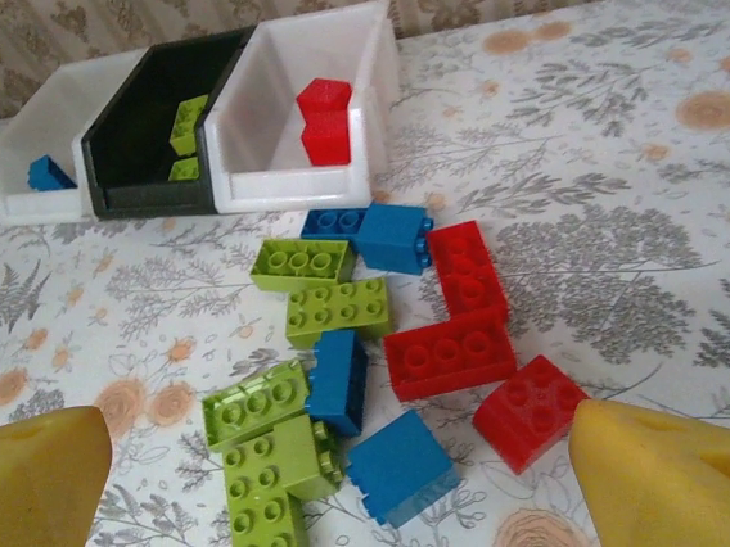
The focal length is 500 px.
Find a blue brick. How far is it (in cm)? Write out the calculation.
Location: (400, 466)
Edge pixels: (364, 495), (438, 444)
Apparent size = sqrt((438 - 364)^2 + (495 - 444)^2) = 90 px
Actual size ≈ 4.0 cm
Distance from the camera = focal length * actual size / apparent size = 500 * 4.0 / 90 = 22.2 cm
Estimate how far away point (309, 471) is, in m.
0.234
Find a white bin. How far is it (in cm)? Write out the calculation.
Location: (260, 145)
Edge pixels: (211, 111), (392, 102)
Apparent size = sqrt((392 - 211)^2 + (111 - 102)^2) = 181 px
Actual size ≈ 14.5 cm
Distance from the camera = focal length * actual size / apparent size = 500 * 14.5 / 181 = 40.1 cm
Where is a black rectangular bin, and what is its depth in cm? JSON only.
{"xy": [129, 154], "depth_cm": 44.6}
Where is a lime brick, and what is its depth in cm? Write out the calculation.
Location: (292, 265)
Edge pixels: (254, 264), (352, 267)
Apparent size = sqrt((352 - 254)^2 + (267 - 264)^2) = 98 px
Actual size ≈ 6.9 cm
Distance from the camera = focal length * actual size / apparent size = 500 * 6.9 / 98 = 35.2 cm
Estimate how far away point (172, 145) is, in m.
0.470
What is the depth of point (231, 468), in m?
0.257
